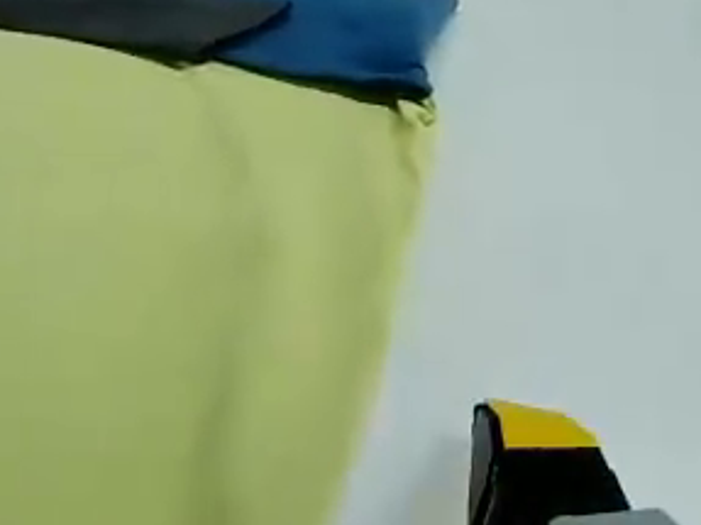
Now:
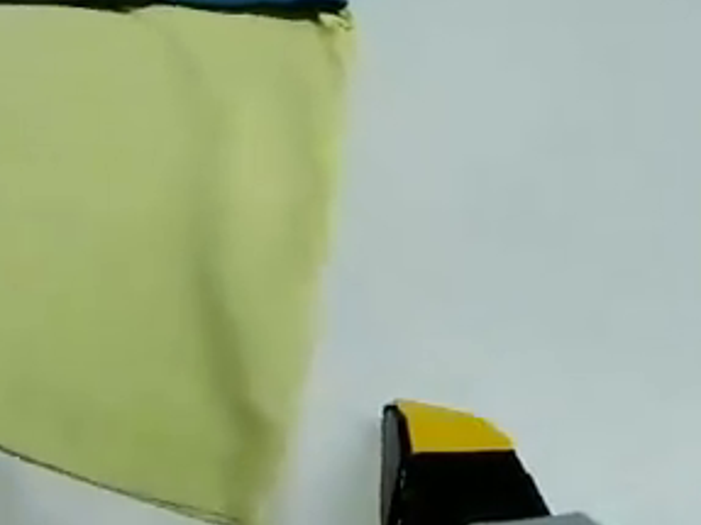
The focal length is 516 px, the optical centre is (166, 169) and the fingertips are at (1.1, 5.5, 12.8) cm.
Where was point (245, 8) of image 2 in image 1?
[314, 81]
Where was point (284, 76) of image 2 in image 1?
[351, 174]
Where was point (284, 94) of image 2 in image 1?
[349, 196]
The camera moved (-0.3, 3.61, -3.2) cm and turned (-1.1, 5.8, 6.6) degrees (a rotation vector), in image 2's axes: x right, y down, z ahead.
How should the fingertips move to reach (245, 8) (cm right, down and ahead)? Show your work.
Same point in image 1: (314, 81)
Lens distortion: small
With the camera's turn undone = (314, 81) rotated by (1.1, -5.8, -6.6) degrees = (248, 60)
Disparity in y = 60 − 8 = 52 px
Pixels from centre = 60 − 169 = -109 px
Depth = (focal length × move down − pixels from centre × move ahead) ÷ disparity = (516 × 3.61 − (-109) × (-3.2)) ÷ 52 = (1862.76 − 348.8) ÷ 52 = 1513.96 ÷ 52 = 29.1 cm
Right of the camera ≈ 4.6 cm
Down from the camera ≈ -9.5 cm
Offset = (right, down, depth) − fingertips = (4.6, -9.5, 29.1) − (1.1, 5.5, 12.8) = (3.5, -15.0, 16.3) cm
Would the fingertips close on that exact spot? no
